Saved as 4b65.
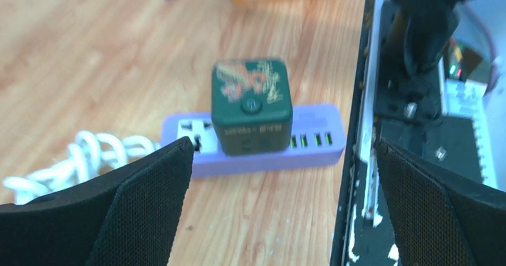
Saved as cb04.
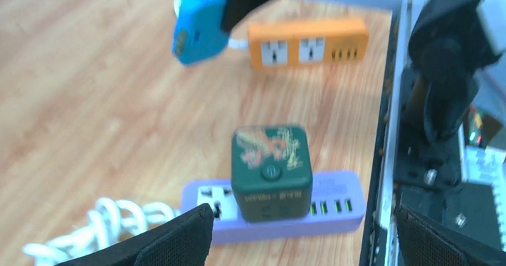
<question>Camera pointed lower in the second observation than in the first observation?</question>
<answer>no</answer>
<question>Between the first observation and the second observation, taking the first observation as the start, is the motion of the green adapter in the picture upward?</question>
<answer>no</answer>
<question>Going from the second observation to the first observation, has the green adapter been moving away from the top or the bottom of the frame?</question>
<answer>the bottom</answer>
